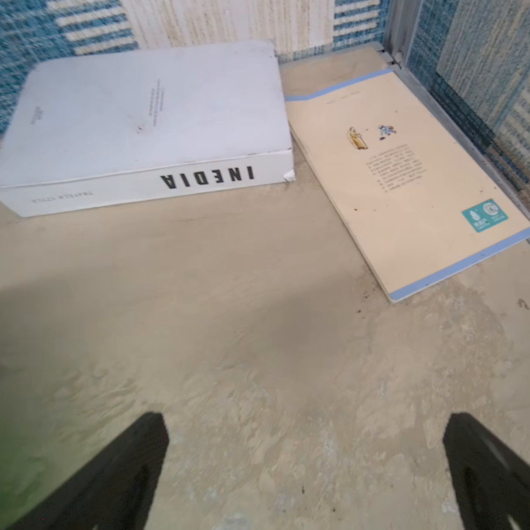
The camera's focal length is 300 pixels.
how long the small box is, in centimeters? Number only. 27.5
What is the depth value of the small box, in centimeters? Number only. 29.8
